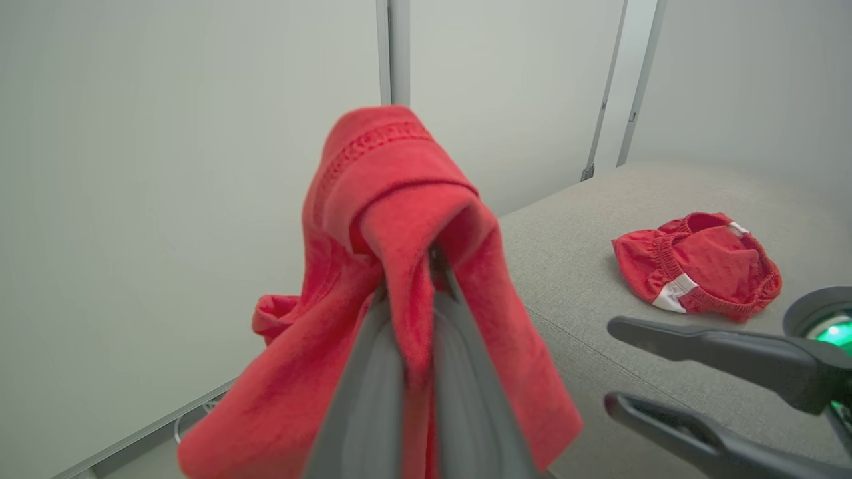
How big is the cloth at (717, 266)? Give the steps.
True size: about 16.6 cm
Edge pixels: (635, 293), (765, 252)
Size in pixels = sqrt((765 - 635)^2 + (293 - 252)^2) = 136 px
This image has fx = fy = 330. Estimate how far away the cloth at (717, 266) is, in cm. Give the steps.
Distance from the camera = focal length * true size / size in pixels = 330 * 16.6 / 136 = 40.3 cm
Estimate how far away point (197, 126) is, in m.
0.470
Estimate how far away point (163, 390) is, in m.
0.572
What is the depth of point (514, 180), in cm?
112.8
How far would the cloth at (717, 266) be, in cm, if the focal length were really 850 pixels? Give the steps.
Distance from the camera = focal length * true size / size in pixels = 850 * 16.6 / 136 = 103.8 cm
